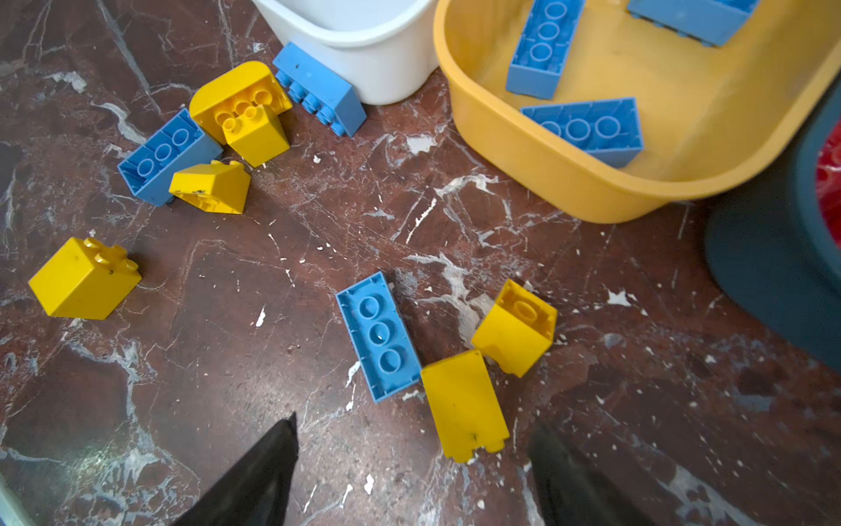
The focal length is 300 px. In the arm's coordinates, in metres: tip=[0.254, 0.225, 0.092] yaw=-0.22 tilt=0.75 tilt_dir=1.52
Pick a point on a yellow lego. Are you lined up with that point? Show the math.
Yellow lego: pixel (89, 276)
Where the gripper would land, going straight down: (427, 395)
Offset right in the image ≈ -0.215 m
Offset up in the image ≈ 0.068 m
Image right, in the arm's axes = (cos(yaw), sin(yaw)) = (cos(-0.22), sin(-0.22)) = (0.976, -0.218)
Image up, in the arm's axes = (-sin(yaw), cos(yaw)) = (0.218, 0.976)
Move = offset right * image right + offset up * image up = -0.215 * (0.976, -0.218) + 0.068 * (0.218, 0.976) = (-0.195, 0.113) m
Target = tip + move = (0.254, 0.225) + (-0.195, 0.113) = (0.059, 0.338) m
Length of the move = sqrt((-0.195)^2 + 0.113^2) = 0.225 m
Lined up (within 0.02 m)? 0.225 >= 0.02, so no
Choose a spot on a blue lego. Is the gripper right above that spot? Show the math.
Blue lego: pixel (381, 340)
Where the gripper would land, going straight down: (427, 395)
Offset right in the image ≈ -0.027 m
Offset up in the image ≈ 0.030 m
Image right, in the arm's axes = (cos(yaw), sin(yaw)) = (cos(-0.22), sin(-0.22)) = (0.976, -0.218)
Image up, in the arm's axes = (-sin(yaw), cos(yaw)) = (0.218, 0.976)
Move = offset right * image right + offset up * image up = -0.027 * (0.976, -0.218) + 0.030 * (0.218, 0.976) = (-0.020, 0.035) m
Target = tip + move = (0.254, 0.225) + (-0.020, 0.035) = (0.234, 0.260) m
Length of the move = sqrt((-0.020)^2 + 0.035^2) = 0.040 m
Lined up (within 0.02 m)? 0.040 >= 0.02, so no
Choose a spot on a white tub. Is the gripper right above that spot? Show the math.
White tub: pixel (369, 39)
Where the gripper would land, going straight down: (427, 395)
Offset right in the image ≈ -0.021 m
Offset up in the image ≈ 0.173 m
Image right, in the arm's axes = (cos(yaw), sin(yaw)) = (cos(-0.22), sin(-0.22)) = (0.976, -0.218)
Image up, in the arm's axes = (-sin(yaw), cos(yaw)) = (0.218, 0.976)
Move = offset right * image right + offset up * image up = -0.021 * (0.976, -0.218) + 0.173 * (0.218, 0.976) = (0.017, 0.173) m
Target = tip + move = (0.254, 0.225) + (0.017, 0.173) = (0.271, 0.398) m
Length of the move = sqrt(0.017^2 + 0.173^2) = 0.174 m
Lined up (within 0.02 m)? 0.174 >= 0.02, so no
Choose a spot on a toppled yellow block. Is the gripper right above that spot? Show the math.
Toppled yellow block: pixel (211, 187)
Where the gripper would land, going straight down: (427, 395)
Offset right in the image ≈ -0.134 m
Offset up in the image ≈ 0.120 m
Image right, in the arm's axes = (cos(yaw), sin(yaw)) = (cos(-0.22), sin(-0.22)) = (0.976, -0.218)
Image up, in the arm's axes = (-sin(yaw), cos(yaw)) = (0.218, 0.976)
Move = offset right * image right + offset up * image up = -0.134 * (0.976, -0.218) + 0.120 * (0.218, 0.976) = (-0.105, 0.146) m
Target = tip + move = (0.254, 0.225) + (-0.105, 0.146) = (0.149, 0.371) m
Length of the move = sqrt((-0.105)^2 + 0.146^2) = 0.180 m
Lined up (within 0.02 m)? 0.180 >= 0.02, so no
